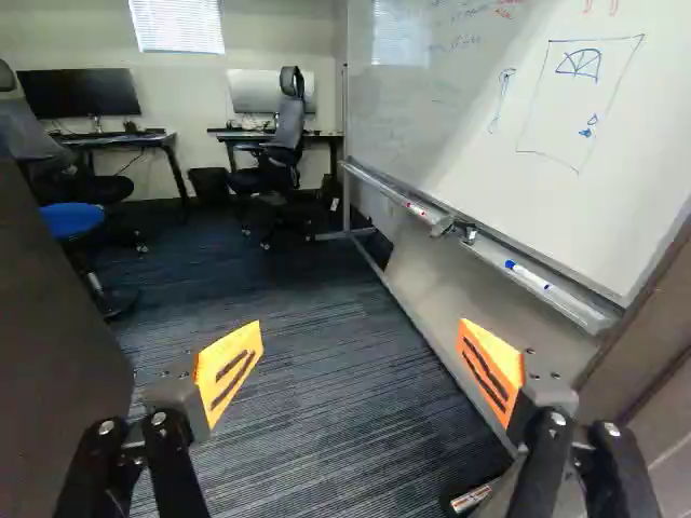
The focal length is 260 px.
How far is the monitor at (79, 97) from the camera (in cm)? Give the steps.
Real size ≈ 36.8 cm
Endpoints: (78, 69), (80, 116)
Apparent size = √((80 - 78)² + (116 - 69)²) = 47 px
Distance from the camera = focal length · real size / apparent size = 260 · 36.8 / 47 = 203.6 cm
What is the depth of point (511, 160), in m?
0.664
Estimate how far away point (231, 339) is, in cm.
15.1
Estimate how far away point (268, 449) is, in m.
0.884
